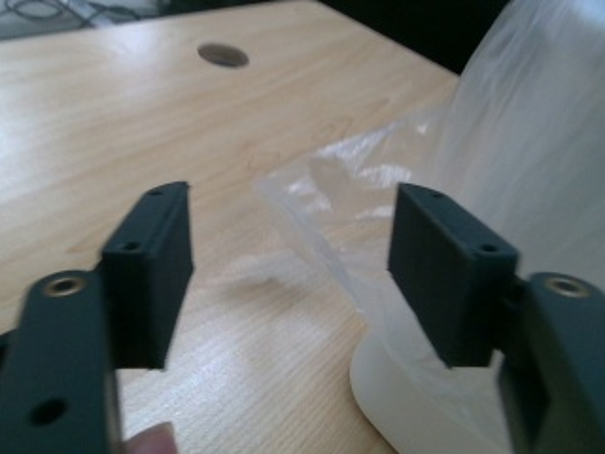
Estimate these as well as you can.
| distant one of the spot at (180, 193), the spot at (104, 256) | spot at (180, 193) |
| camera depth of the spot at (0, 216) (cm) | 19.1 |
| camera range to the spot at (297, 36) (cm) | 46.1 |
| farther from lens, the spot at (233, 415) or the spot at (450, 277) | spot at (233, 415) |
| the spot at (210, 190) observed depth (cm) | 24.8 |
